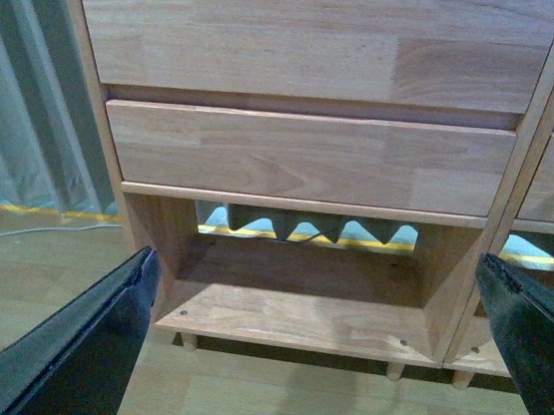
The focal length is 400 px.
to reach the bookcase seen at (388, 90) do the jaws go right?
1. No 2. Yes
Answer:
2.
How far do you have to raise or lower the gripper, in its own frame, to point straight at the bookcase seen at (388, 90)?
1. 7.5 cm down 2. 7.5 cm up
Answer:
1.
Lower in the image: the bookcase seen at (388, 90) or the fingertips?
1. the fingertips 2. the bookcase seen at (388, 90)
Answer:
1.
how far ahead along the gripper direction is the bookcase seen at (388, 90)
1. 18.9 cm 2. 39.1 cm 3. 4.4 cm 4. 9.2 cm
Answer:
2.
